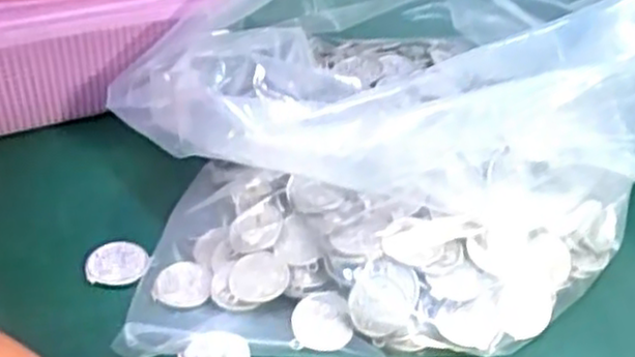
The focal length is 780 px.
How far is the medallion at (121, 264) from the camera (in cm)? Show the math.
Endpoints: (84, 263), (149, 263)
Real size ~ 3.2 cm
Size in the image = 149 - 84 = 65 px
Distance from the camera = focal length * real size / size in the image = 780 * 3.2 / 65 = 38.4 cm
